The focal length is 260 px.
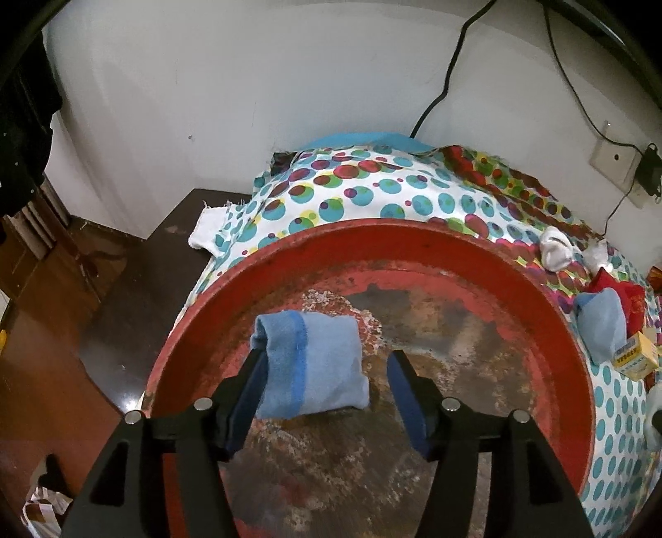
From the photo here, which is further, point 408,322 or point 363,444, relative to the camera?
point 408,322

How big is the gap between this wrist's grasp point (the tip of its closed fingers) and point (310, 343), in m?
0.010

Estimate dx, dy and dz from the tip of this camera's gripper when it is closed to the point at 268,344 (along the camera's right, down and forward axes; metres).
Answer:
(-0.029, -0.005, -0.008)

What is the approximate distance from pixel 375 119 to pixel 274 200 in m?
0.204

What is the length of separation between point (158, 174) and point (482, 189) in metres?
0.776

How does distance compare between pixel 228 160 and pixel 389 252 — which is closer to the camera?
pixel 389 252

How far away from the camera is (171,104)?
363 millimetres

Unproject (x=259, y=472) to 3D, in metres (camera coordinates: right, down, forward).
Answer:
(-0.043, 0.119, 0.125)

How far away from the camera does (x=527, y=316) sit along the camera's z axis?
0.171 meters

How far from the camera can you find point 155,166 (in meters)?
0.541

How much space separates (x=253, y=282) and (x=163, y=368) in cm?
8.7

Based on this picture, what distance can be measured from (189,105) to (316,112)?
280 mm

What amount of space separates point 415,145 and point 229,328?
12.28 inches

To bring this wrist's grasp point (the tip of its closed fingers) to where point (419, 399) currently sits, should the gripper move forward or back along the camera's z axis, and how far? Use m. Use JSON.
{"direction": "back", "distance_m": 0.053}

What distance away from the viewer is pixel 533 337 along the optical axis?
0.551 feet

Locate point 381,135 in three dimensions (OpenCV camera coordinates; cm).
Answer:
(7.6, -20.7, 30.2)

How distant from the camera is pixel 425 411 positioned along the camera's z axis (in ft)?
0.232

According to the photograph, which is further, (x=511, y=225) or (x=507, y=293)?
(x=511, y=225)

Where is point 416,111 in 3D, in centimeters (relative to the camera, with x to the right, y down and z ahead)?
(12.4, -24.0, 27.5)

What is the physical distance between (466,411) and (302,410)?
0.087 metres

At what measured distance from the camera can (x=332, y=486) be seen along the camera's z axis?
0.121 metres

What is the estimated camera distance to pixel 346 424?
0.476 ft

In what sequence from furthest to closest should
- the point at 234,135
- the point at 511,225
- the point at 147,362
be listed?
the point at 234,135 → the point at 147,362 → the point at 511,225

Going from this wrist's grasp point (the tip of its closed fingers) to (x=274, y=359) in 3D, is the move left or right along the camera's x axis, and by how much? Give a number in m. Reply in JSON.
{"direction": "left", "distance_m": 0.026}

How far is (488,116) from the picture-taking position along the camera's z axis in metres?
0.233

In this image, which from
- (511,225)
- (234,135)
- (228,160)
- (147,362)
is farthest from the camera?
(228,160)

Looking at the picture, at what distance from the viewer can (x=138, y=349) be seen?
1.040 ft
